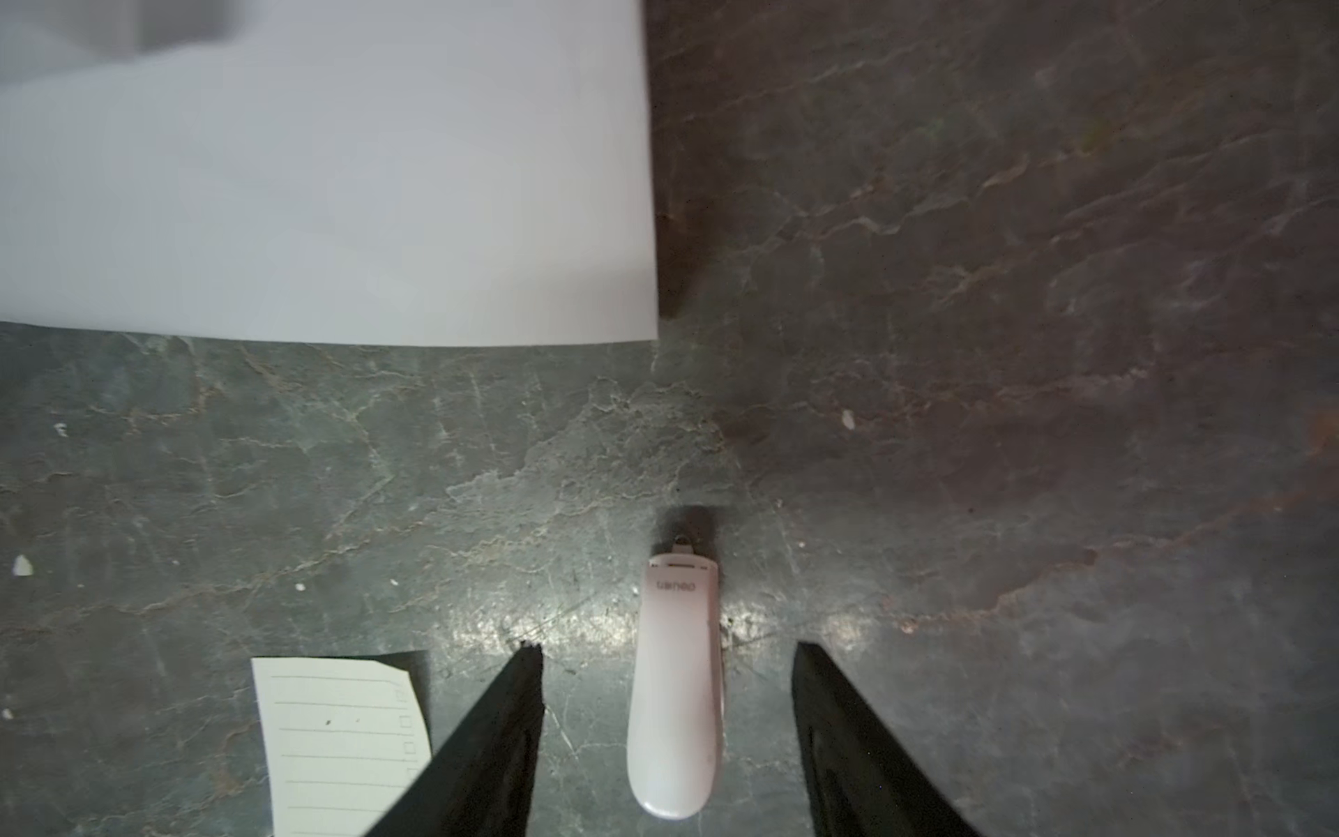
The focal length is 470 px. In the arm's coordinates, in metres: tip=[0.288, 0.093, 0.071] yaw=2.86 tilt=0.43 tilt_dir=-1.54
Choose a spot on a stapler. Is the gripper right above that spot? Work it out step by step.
Stapler: pixel (678, 688)
Spot straight below the gripper: (683, 593)
Error right in the picture ≈ -0.001 m
Error up in the picture ≈ -0.022 m
Picture right, in the arm's axes = (cos(yaw), sin(yaw)) = (cos(2.86), sin(2.86)) = (-0.961, 0.278)
Picture up, in the arm's axes = (-sin(yaw), cos(yaw)) = (-0.278, -0.961)
Move = error right × picture right + error up × picture up = -0.001 × (-0.961, 0.278) + (-0.022) × (-0.278, -0.961) = (0.007, 0.021) m
Target = tip + move = (0.288, 0.093) + (0.007, 0.021) = (0.295, 0.114) m
Distance to move = √(0.007² + 0.021²) = 0.022 m
Lined up (within 0.02 m)? 0.022 ≥ 0.02, so no
